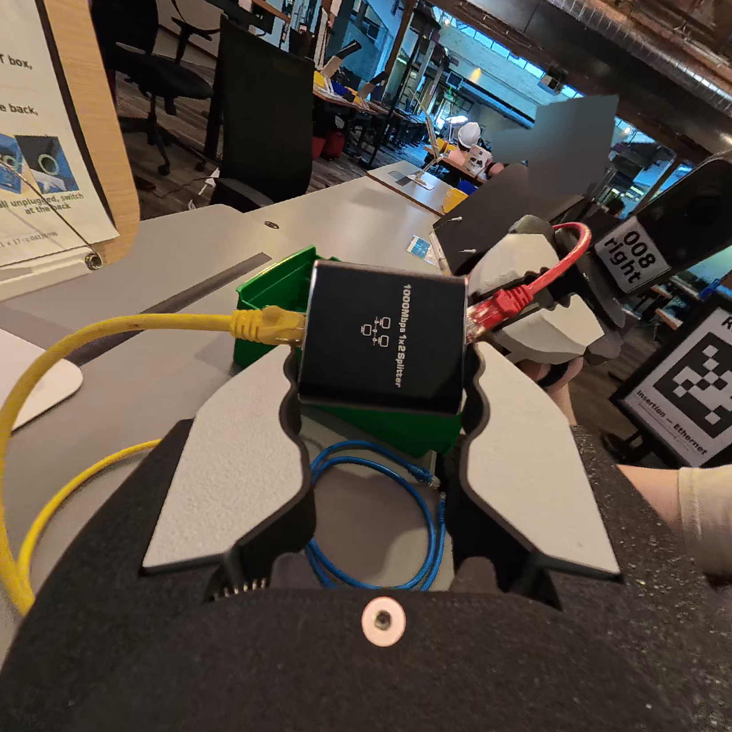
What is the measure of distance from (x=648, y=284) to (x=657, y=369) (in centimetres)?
71.8

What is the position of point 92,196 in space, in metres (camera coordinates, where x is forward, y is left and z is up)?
(0.276, 0.196, 0.122)

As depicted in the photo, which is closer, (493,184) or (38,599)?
(38,599)

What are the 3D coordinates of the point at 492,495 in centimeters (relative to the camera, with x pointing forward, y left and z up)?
(7.0, -2.6, -2.6)

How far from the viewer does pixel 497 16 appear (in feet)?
15.331

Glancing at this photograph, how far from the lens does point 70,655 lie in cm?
5.1

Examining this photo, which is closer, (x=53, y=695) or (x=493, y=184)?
(x=53, y=695)

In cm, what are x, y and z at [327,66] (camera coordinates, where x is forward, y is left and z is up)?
(388.3, 37.4, 316.6)

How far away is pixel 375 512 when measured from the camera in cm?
36.8

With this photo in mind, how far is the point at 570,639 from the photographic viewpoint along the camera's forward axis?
4.6 centimetres

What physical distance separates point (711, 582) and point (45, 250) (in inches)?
26.16

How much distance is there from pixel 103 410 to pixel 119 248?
0.145 metres

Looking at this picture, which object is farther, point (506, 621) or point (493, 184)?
point (493, 184)

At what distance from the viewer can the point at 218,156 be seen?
3214 mm

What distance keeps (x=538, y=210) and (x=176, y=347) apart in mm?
735

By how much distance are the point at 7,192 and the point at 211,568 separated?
0.925ft

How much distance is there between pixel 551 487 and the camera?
7.1 cm

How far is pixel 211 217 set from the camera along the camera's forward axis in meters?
0.718

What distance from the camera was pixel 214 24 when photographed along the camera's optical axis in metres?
5.143

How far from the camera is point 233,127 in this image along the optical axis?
1.190 m

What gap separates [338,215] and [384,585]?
3.572 feet
